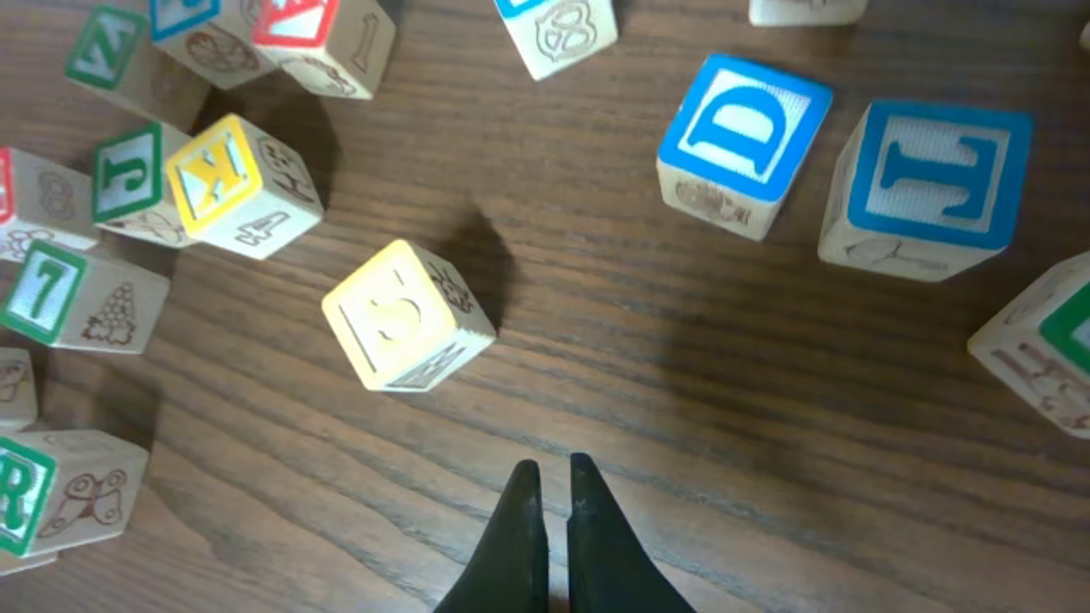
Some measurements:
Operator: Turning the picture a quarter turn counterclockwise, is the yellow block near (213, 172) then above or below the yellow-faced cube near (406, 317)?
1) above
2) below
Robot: 2
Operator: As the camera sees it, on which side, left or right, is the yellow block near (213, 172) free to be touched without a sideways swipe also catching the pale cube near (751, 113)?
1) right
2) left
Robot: 2
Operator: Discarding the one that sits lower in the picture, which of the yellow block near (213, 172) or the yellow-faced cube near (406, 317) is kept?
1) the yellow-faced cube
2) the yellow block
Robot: 2
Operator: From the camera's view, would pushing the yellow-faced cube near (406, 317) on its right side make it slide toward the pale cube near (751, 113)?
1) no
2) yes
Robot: 1
